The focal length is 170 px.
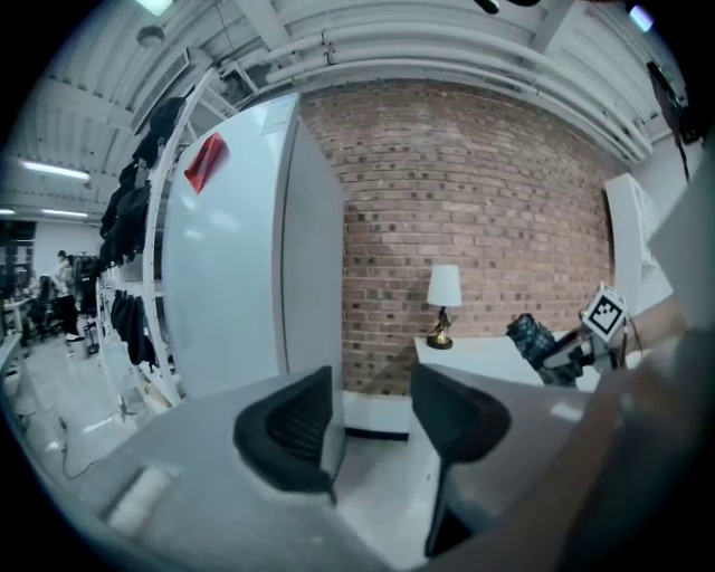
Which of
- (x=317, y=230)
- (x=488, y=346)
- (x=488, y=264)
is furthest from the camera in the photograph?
(x=488, y=264)

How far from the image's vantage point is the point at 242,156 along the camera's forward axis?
0.917 feet

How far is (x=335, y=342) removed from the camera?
2.340 feet

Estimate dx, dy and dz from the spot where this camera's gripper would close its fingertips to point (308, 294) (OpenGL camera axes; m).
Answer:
(-0.165, 0.018, -0.350)

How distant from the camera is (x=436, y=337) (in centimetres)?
73.0

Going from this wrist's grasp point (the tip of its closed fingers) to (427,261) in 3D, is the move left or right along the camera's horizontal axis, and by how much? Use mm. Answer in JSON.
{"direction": "right", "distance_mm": 304}

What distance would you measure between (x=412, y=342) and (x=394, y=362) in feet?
0.499

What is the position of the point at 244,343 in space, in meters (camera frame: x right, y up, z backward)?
(-0.255, -0.131, -0.301)

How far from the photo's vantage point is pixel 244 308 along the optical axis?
0.973ft

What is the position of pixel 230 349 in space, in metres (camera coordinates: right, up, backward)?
(-0.303, -0.152, -0.308)

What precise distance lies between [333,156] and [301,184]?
67.6 cm

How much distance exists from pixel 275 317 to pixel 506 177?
1.258m

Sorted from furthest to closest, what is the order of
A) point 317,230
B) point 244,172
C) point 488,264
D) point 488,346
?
point 488,264 > point 488,346 > point 317,230 > point 244,172

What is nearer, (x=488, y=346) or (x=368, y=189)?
(x=488, y=346)

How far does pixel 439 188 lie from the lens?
30.45 inches

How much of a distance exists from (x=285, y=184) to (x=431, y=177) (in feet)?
2.567

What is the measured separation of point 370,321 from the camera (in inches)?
34.24

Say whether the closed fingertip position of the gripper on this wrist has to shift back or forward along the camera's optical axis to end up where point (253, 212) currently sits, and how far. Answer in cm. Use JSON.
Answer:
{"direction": "forward", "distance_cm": 17.4}

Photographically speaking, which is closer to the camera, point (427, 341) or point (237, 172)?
point (237, 172)

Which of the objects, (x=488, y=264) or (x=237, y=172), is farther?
(x=488, y=264)

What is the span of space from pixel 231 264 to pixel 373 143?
967 mm

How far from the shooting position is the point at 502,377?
0.441 metres

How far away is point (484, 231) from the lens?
0.754 m

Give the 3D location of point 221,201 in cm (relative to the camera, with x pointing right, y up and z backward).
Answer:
(-32.2, 18.1, -29.2)

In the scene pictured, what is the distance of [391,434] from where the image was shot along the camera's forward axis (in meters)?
0.835

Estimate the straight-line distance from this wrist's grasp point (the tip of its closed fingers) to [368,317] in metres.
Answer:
0.772

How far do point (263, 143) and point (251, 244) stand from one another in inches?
9.00
